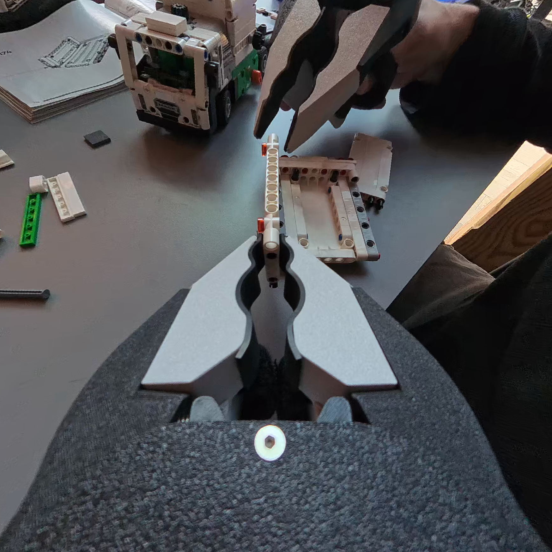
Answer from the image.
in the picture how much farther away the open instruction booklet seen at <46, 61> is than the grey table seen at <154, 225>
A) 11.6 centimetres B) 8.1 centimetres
B
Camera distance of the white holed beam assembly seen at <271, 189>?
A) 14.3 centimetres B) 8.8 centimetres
A
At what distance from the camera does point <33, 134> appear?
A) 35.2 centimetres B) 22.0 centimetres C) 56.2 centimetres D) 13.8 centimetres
B
